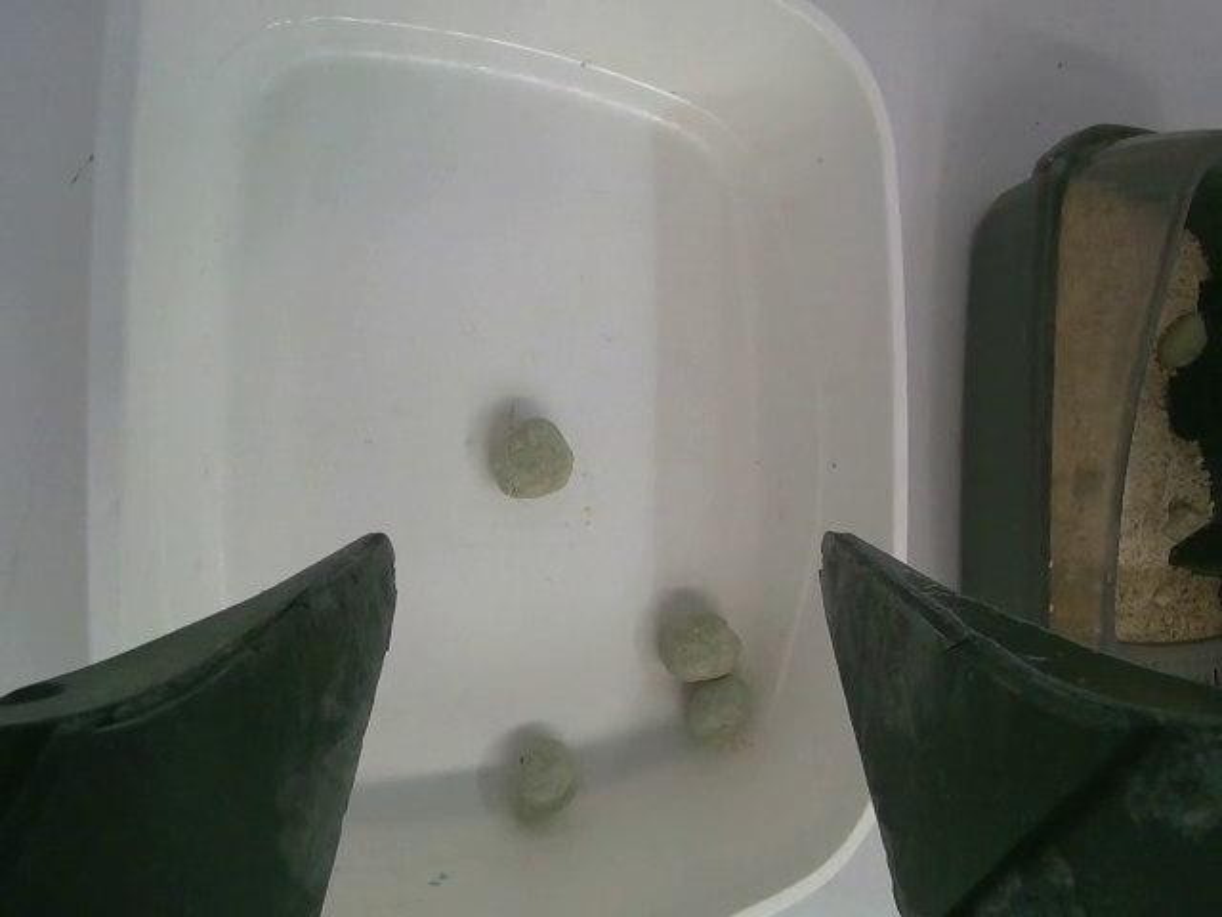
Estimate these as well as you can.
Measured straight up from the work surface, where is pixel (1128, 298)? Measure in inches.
3.6 inches
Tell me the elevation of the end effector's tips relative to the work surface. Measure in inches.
6.5 inches
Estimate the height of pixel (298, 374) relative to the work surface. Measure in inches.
0.0 inches
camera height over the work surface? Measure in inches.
11.9 inches
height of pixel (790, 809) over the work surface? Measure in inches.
2.0 inches
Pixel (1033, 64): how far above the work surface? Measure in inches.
0.0 inches
